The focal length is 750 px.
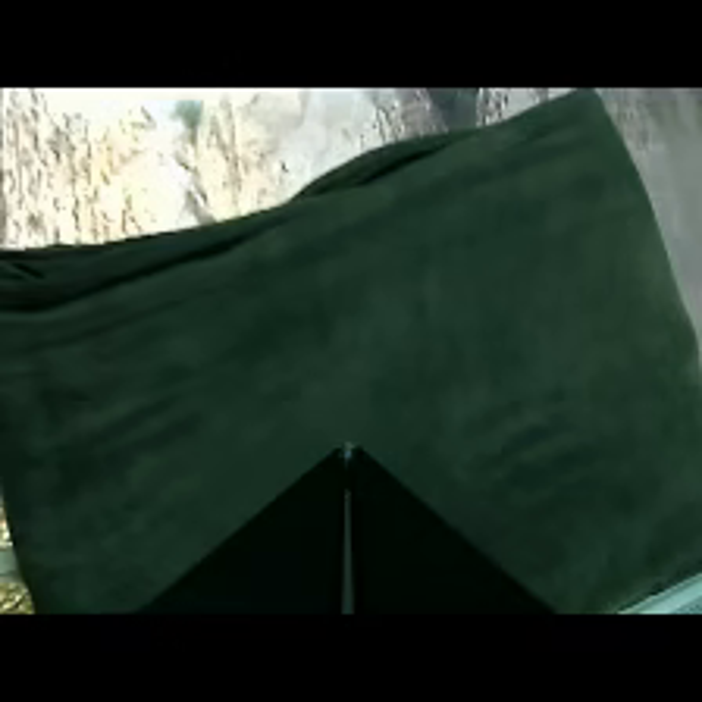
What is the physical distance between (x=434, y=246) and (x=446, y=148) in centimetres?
5.0

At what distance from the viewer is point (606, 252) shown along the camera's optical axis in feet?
1.356

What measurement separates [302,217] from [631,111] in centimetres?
21.4

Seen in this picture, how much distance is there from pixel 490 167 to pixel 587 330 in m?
0.104

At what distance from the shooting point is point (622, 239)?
1.368ft

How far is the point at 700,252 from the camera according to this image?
1.467 ft

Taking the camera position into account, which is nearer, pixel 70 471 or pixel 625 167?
pixel 70 471

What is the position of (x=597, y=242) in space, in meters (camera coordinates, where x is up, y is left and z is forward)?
(0.066, -0.147, 0.411)

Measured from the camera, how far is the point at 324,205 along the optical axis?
347 mm

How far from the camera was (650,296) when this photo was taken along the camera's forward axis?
0.425 metres

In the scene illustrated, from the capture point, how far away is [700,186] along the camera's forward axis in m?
0.447

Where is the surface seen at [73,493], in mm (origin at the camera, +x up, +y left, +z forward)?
(-52, 100, 298)

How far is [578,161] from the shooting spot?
408 mm

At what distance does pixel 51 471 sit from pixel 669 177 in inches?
14.61

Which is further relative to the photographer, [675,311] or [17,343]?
[675,311]

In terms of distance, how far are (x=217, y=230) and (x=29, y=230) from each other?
7.9 centimetres

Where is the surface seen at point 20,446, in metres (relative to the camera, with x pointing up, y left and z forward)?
(-0.033, 0.120, 0.293)

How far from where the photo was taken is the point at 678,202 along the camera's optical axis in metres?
0.441

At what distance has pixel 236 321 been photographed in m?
0.328

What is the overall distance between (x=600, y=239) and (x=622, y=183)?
36 mm
